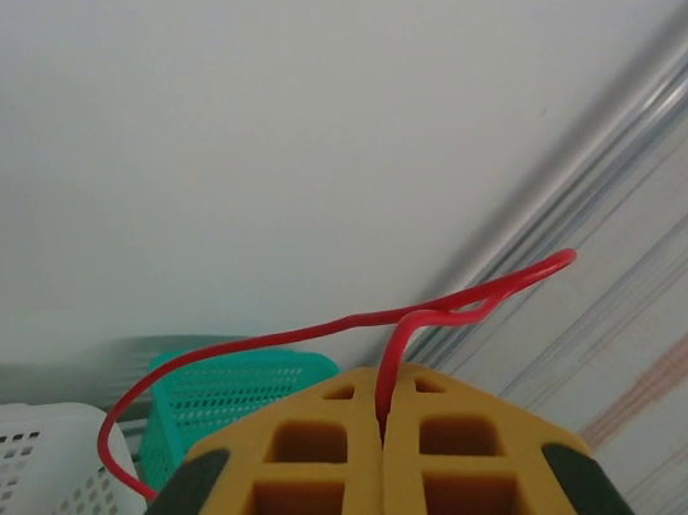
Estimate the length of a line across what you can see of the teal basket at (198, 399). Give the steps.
Physical size ≈ 18.4 cm
Opposite edges: (140, 447), (288, 350)
Apparent size = √((288 − 140)² + (447 − 350)²) = 177 px
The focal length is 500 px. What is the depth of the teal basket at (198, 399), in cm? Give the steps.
Distance from the camera = focal length × physical size ÷ apparent size = 500 × 18.4 ÷ 177 = 52.0 cm
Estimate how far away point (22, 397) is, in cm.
47.7
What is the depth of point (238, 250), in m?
0.504
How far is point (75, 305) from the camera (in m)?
0.438
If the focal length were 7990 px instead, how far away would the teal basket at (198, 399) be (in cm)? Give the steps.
Distance from the camera = focal length × physical size ÷ apparent size = 7990 × 18.4 ÷ 177 = 830.6 cm
